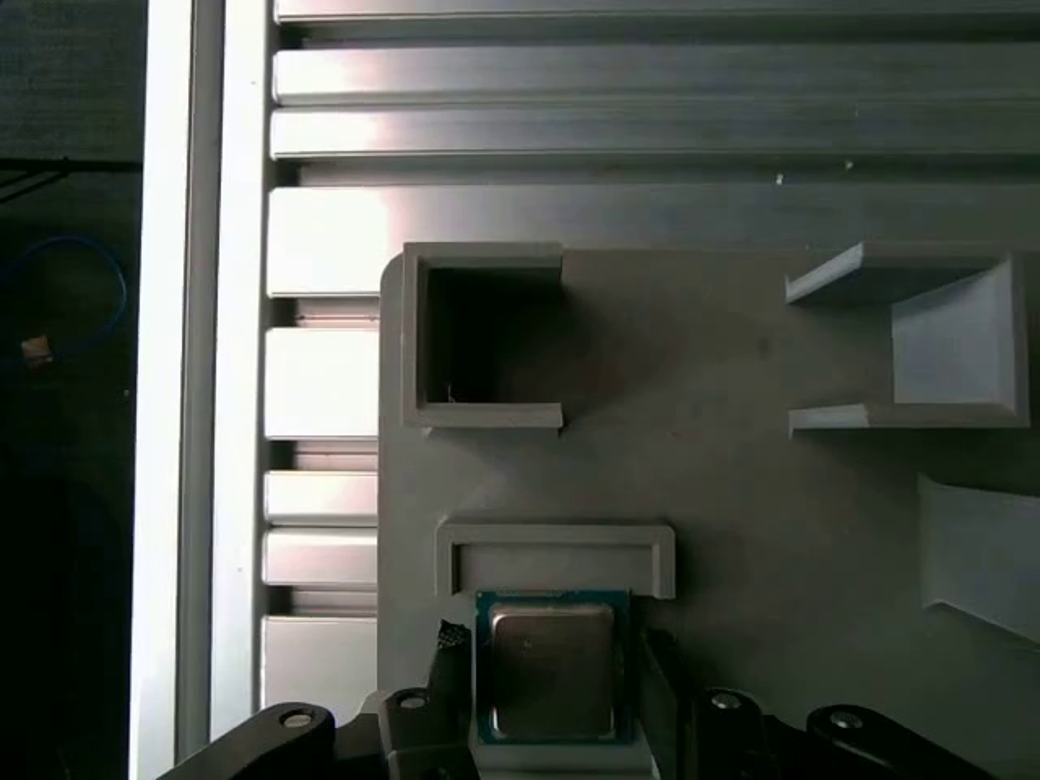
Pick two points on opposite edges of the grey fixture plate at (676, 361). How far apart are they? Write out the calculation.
Actual span: about 14.0 cm
Edge pixels: (381, 514), (917, 514)
Apparent span = 917 - 381 = 536 px
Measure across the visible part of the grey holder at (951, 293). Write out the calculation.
Actual span: about 3.8 cm
Edge pixels: (906, 243), (909, 427)
Apparent span = sqrt((909 - 906)^2 + (427 - 243)^2) = 184 px
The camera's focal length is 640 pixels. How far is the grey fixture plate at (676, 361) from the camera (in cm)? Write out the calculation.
Distance = focal length * actual span / apparent span = 640 * 14.0 / 536 = 16.7 cm
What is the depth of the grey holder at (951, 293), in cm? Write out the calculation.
Distance = focal length * actual span / apparent span = 640 * 3.8 / 184 = 13.2 cm
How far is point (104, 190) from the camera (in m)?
1.075
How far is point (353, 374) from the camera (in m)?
0.179
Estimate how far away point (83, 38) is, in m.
1.081
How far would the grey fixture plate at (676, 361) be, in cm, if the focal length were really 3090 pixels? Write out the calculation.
Distance = focal length * actual span / apparent span = 3090 * 14.0 / 536 = 80.7 cm
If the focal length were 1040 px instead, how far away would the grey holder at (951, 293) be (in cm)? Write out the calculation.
Distance = focal length * actual span / apparent span = 1040 * 3.8 / 184 = 21.5 cm
